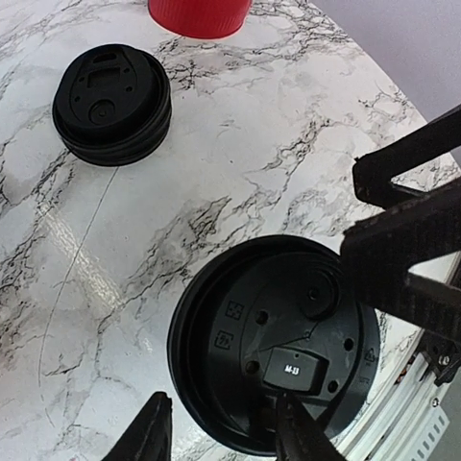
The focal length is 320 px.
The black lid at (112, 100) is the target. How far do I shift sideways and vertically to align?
Left: 0.073 m, up: 0.088 m
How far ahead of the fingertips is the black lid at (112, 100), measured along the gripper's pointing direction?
~0.153 m
